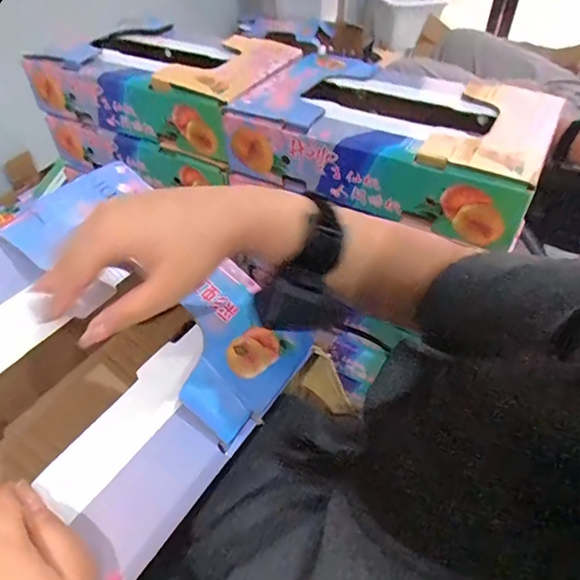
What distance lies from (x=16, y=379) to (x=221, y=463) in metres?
0.194

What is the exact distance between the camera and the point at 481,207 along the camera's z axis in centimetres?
53.1

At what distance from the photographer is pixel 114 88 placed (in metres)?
0.700

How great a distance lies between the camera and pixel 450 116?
679 mm

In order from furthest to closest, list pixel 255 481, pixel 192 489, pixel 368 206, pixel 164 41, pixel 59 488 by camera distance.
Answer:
pixel 164 41 > pixel 368 206 > pixel 255 481 > pixel 192 489 > pixel 59 488

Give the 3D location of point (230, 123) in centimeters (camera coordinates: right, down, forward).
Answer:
(-8.1, -22.5, 62.5)

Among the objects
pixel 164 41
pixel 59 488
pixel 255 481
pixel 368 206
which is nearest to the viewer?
pixel 59 488

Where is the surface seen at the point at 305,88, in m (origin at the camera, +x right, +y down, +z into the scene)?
(0.022, -0.292, 0.669)

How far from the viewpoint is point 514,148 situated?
919mm

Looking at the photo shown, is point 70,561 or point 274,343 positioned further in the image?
point 274,343

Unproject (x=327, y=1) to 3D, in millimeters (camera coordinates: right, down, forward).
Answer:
(136, -1053, 1685)

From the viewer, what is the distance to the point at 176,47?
2.590ft

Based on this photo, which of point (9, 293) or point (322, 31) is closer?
point (9, 293)

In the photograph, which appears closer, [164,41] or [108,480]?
[108,480]

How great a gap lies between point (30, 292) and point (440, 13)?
211.2 cm

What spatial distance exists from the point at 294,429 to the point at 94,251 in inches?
8.80

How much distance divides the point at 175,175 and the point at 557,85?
903 mm

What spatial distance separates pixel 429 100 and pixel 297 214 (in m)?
0.439

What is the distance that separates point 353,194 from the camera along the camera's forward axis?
0.607m

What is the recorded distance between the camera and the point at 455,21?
1.849 meters

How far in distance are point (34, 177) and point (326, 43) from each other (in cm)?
109.4

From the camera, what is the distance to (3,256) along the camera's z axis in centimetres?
34.7

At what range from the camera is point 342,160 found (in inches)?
22.71
